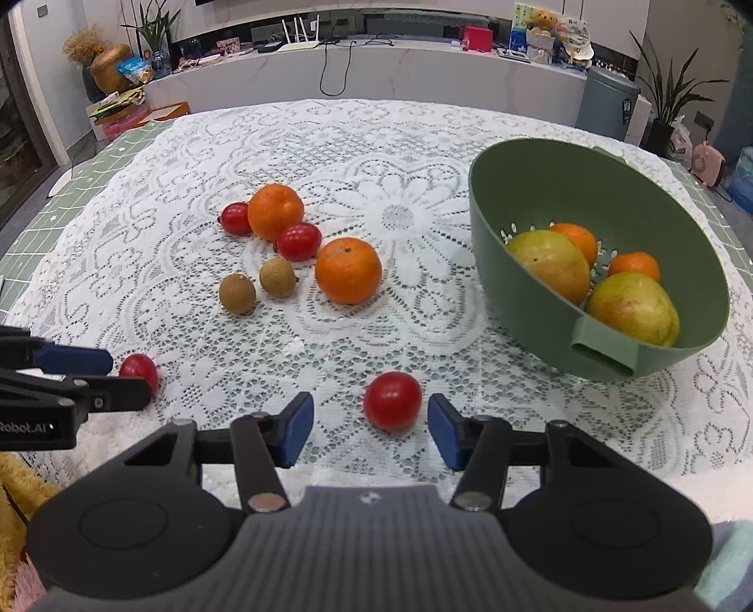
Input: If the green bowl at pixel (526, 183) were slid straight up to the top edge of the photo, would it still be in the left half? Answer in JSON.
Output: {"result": "no"}
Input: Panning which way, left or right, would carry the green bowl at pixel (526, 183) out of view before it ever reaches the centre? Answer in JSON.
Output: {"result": "left"}
